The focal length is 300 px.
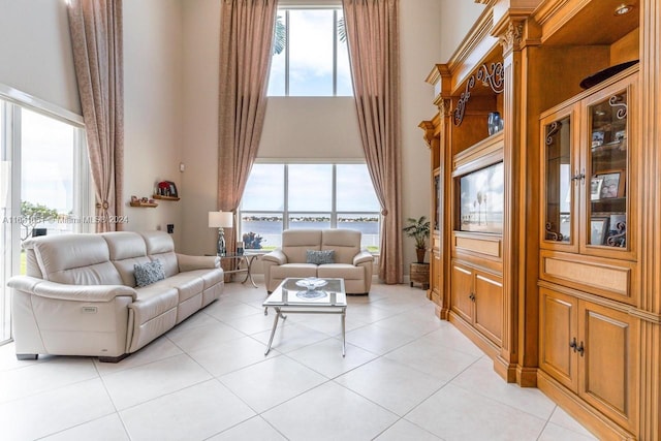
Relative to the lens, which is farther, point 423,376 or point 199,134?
point 199,134

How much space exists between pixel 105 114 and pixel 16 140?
3.38ft

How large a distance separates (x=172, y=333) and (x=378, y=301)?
8.68 feet

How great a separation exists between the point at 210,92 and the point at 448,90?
4333 millimetres

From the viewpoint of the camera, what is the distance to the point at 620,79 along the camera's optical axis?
1.57 m

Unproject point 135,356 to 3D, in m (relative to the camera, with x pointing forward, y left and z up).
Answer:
(2.58, 1.69, -1.18)

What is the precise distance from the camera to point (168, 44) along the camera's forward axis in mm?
5281

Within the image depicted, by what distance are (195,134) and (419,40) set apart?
4.52m

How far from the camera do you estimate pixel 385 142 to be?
5398mm

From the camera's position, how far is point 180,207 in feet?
18.5

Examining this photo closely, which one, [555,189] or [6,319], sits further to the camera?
[6,319]

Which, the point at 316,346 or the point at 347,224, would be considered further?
the point at 347,224

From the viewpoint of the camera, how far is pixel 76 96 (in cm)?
342

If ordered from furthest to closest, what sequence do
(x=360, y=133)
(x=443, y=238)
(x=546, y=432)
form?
1. (x=360, y=133)
2. (x=443, y=238)
3. (x=546, y=432)

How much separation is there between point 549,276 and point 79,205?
487 cm

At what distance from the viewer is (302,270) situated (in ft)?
15.1

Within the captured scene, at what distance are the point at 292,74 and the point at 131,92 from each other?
2.74 meters

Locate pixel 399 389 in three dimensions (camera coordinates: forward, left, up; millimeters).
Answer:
(2080, -480, -1185)

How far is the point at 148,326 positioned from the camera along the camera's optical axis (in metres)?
2.65

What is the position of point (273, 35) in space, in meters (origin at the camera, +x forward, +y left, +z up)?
(5.50, 1.06, 3.42)

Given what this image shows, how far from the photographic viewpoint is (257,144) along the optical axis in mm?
5516

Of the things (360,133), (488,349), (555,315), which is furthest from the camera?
(360,133)

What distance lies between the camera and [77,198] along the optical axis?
361 centimetres
